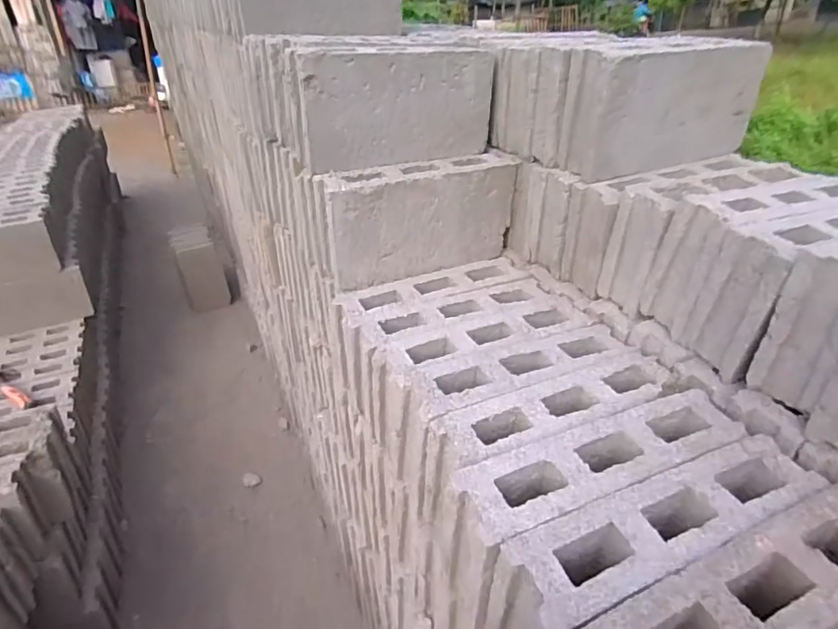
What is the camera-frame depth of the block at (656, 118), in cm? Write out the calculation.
Edges: (566, 97), (762, 78)
Actual span parallel to the image plane ≈ 35.7 cm
Span in the image = √((762 − 566)² + (97 − 78)²) = 197 px
Focal length ≈ 530 px
Depth = focal length × actual span / span in the image = 530 × 35.7 / 197 = 96.0 cm
